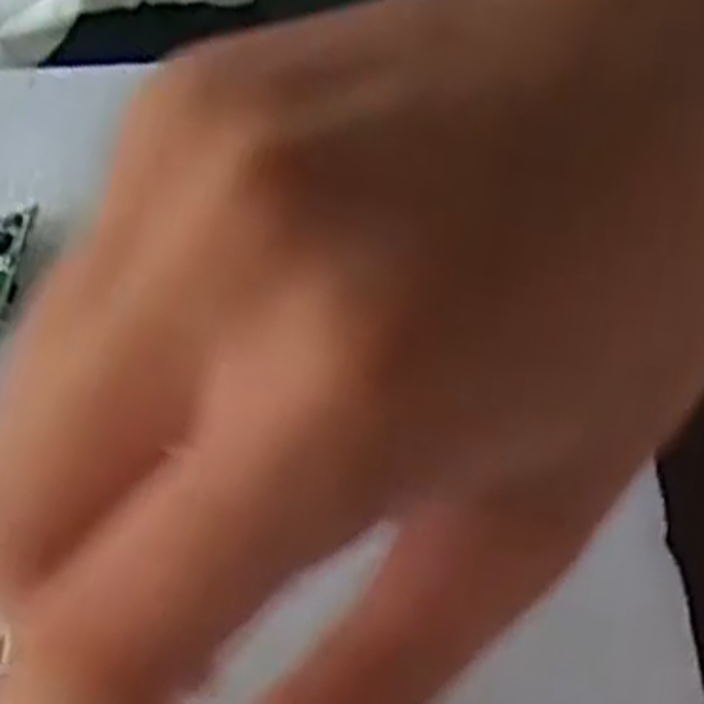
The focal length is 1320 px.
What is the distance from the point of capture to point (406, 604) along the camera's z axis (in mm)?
171

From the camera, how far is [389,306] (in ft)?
0.461

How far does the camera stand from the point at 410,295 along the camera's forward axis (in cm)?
14.2

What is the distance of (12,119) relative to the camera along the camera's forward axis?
372 mm

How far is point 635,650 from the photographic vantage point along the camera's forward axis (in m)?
0.291

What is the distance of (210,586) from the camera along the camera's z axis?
0.138 meters

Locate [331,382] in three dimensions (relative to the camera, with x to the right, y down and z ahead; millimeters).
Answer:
(-2, 3, 138)

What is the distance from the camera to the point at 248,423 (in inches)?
5.46

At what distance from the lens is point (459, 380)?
14.6 centimetres

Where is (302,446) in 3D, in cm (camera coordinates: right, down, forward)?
(-0.5, 1.0, 13.8)

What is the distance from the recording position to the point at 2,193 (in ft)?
1.155

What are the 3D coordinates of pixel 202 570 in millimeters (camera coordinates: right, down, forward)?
(-15, 23, 137)
